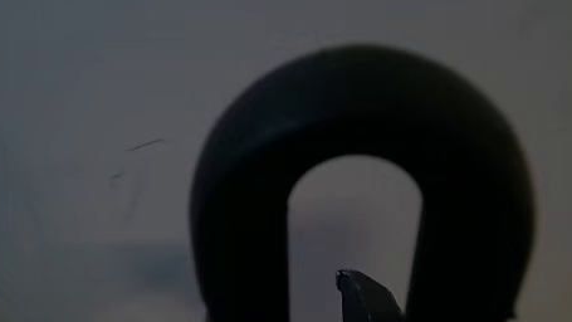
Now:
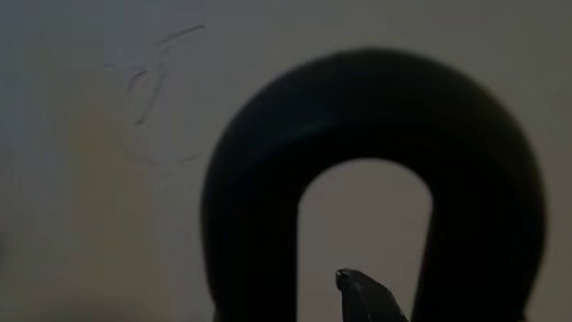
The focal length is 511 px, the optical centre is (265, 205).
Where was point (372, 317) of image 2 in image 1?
on the gripper
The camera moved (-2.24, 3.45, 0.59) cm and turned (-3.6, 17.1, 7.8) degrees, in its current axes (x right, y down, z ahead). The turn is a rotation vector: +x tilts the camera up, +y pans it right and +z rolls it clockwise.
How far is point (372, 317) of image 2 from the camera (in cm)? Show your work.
In image 1: it moves with the camera, so can't triangulate
Depth by eye ≈ 8.7 cm
